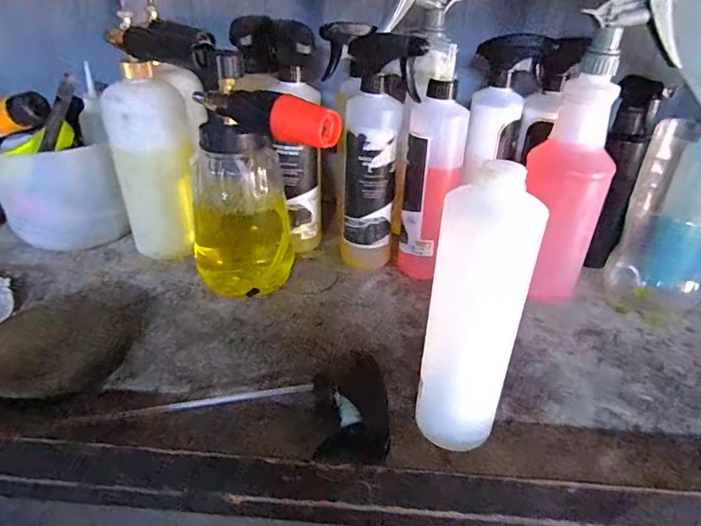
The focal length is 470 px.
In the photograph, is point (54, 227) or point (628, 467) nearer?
point (628, 467)

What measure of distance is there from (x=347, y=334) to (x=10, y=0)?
64.6 centimetres

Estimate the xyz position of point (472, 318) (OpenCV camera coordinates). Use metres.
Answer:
(0.080, 0.036, 0.300)

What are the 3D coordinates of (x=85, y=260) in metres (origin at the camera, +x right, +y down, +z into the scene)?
(-0.322, -0.004, 0.586)

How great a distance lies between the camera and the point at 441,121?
18.63 inches

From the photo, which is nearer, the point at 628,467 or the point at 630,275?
the point at 628,467

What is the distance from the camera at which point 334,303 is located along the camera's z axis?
50.7 centimetres

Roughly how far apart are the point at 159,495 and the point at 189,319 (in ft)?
0.600

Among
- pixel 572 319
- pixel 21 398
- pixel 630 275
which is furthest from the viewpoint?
pixel 630 275

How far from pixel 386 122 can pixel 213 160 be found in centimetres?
17.8

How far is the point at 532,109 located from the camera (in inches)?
21.64

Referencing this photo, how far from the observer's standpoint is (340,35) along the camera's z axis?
0.512 meters

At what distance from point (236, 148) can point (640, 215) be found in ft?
1.422

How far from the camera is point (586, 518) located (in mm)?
317

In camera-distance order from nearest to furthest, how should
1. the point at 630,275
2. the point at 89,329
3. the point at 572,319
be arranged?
1. the point at 89,329
2. the point at 572,319
3. the point at 630,275

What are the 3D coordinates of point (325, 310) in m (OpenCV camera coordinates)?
(-0.026, 0.051, 0.497)

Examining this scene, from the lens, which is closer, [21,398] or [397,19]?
[21,398]

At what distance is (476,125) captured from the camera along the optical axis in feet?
1.846

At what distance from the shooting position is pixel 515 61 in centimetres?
51.9

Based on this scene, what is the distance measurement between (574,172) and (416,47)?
0.194 metres

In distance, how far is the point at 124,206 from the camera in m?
0.579

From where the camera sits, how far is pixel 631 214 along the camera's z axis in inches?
19.49

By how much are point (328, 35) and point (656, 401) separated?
18.90 inches
